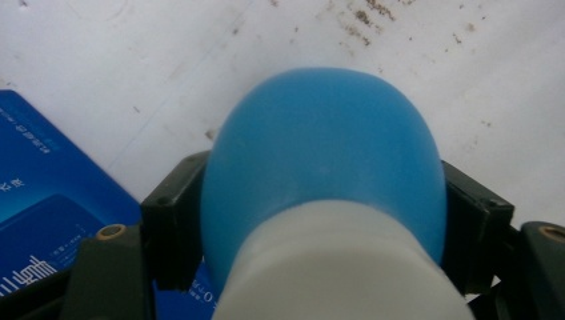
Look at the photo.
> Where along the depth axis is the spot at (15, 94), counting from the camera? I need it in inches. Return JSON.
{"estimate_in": 8.4}
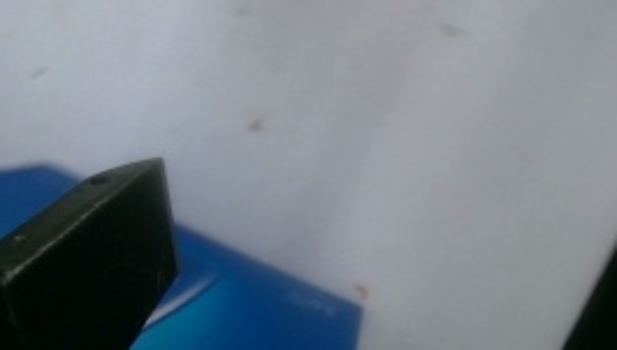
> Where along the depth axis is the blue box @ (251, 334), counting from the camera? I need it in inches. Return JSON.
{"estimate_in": 10.5}
